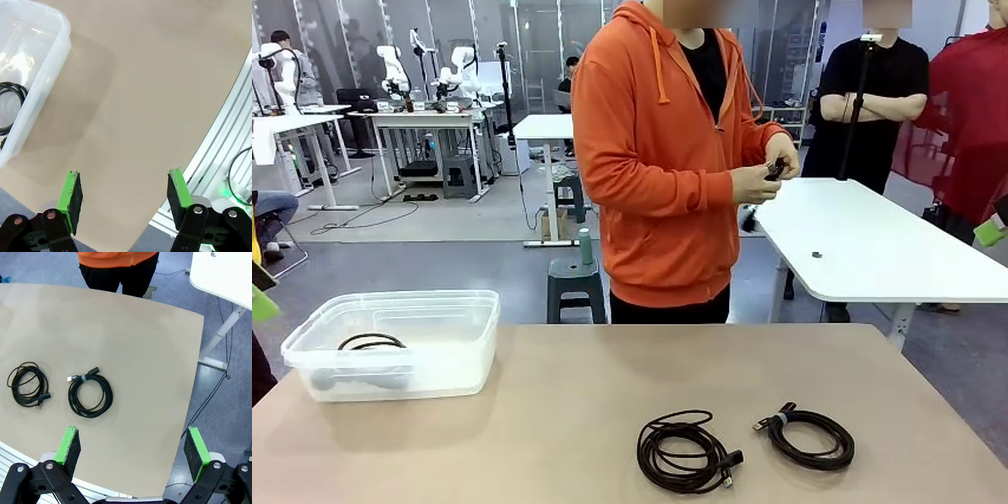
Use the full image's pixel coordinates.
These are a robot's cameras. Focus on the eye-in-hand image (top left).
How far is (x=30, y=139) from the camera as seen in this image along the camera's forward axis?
0.469m

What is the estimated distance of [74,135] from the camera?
1.534 ft

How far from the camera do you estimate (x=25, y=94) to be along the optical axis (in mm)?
454

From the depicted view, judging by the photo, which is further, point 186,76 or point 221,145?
point 221,145

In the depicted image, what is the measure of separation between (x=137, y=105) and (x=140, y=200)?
0.677 ft

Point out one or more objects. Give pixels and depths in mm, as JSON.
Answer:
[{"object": "bin", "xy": [43, 77], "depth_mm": 367}]

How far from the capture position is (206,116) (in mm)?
461

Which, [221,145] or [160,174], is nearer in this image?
[160,174]

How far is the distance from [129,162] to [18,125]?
0.237 m

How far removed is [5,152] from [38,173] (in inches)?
5.00

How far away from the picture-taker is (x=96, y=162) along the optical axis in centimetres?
46.7

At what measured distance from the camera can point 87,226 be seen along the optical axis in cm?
46.8

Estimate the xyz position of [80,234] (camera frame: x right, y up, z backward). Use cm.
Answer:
(-10.5, -25.4, -46.9)

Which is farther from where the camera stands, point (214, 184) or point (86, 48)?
point (214, 184)

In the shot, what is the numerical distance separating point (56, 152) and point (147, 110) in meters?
0.217

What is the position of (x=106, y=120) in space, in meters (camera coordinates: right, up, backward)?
(-0.041, 0.012, -0.466)

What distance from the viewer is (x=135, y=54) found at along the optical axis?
463mm

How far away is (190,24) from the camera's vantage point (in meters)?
0.459
